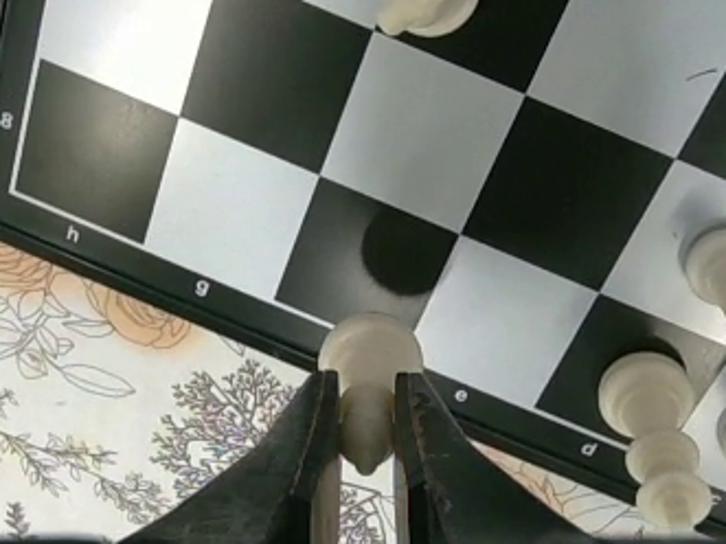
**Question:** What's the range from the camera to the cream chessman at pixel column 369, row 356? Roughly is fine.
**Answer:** 160 mm.

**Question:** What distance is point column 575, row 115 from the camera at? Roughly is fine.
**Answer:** 165 mm.

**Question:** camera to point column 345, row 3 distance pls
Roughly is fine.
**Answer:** 164 mm.

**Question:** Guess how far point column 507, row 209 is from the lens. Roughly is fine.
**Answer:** 175 mm.

